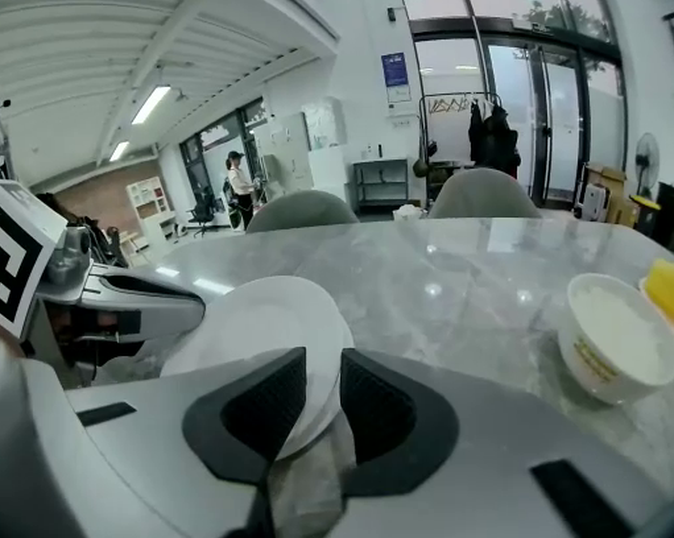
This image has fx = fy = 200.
Of the spot at column 360, row 272 and the spot at column 331, row 100, is the latter farther from the camera? Write 1 for yes and 0 for no.
1

How far away from the viewer does the spot at column 201, row 269 sit? Report lengths in metres.
0.303 m

depth from camera for the spot at column 334, row 285
Report lengths in metres.
0.221 m

what is distance of the spot at column 449, row 256 to the camera
Report lengths in metres.
0.236 m

